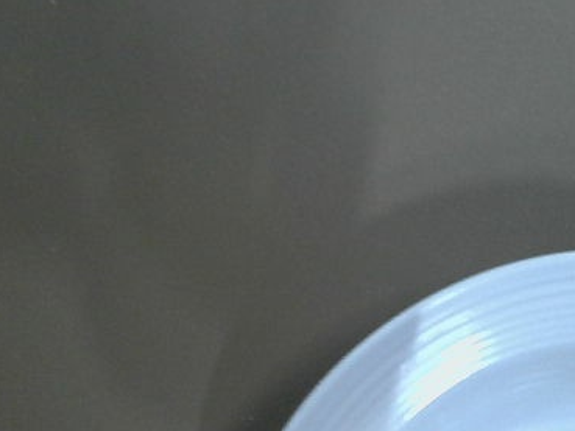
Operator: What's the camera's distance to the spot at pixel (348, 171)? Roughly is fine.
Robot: 24 cm
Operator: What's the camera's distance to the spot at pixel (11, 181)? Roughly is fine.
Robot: 23 cm
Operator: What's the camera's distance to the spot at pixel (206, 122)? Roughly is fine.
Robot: 23 cm
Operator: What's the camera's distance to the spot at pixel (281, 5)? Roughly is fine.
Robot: 23 cm
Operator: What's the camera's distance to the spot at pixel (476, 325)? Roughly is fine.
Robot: 21 cm
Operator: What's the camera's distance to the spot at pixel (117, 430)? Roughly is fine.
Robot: 24 cm
